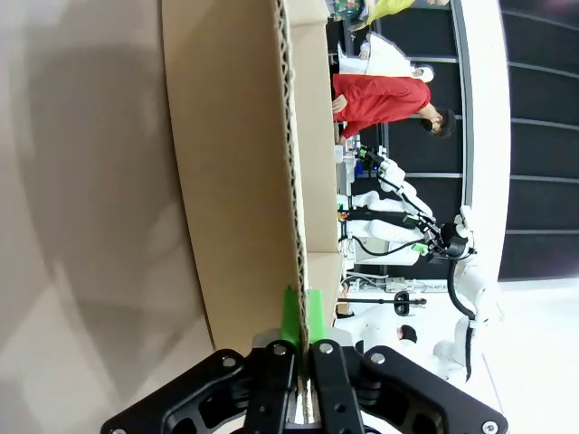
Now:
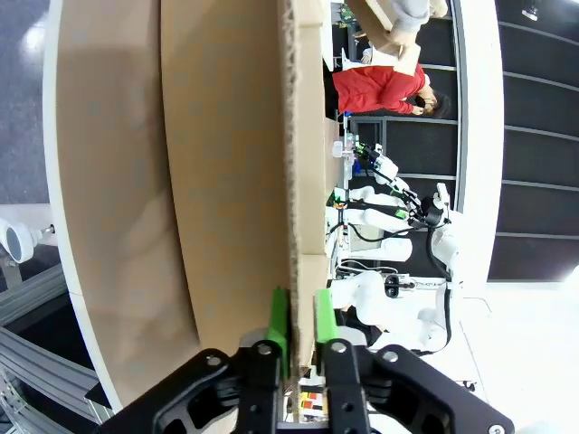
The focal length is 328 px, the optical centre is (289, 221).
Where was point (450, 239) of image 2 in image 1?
[474, 270]
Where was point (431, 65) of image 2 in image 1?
[431, 58]
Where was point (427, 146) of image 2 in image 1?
[431, 143]
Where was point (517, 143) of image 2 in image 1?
[525, 136]
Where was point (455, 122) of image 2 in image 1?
[459, 117]
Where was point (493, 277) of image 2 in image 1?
[504, 276]
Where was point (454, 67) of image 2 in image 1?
[456, 59]
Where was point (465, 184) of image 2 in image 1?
[472, 182]
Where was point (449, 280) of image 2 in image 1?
[472, 319]
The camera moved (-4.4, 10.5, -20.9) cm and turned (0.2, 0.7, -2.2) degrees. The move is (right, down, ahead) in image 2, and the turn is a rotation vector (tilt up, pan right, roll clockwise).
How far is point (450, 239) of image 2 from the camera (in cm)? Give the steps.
In image 1: (474, 270)
Lens distortion: too large to triangulate
Depth ≈ 100.3 cm
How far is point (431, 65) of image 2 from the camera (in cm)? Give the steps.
In image 1: (431, 58)
Lens distortion: too large to triangulate
Depth ≈ 425.5 cm
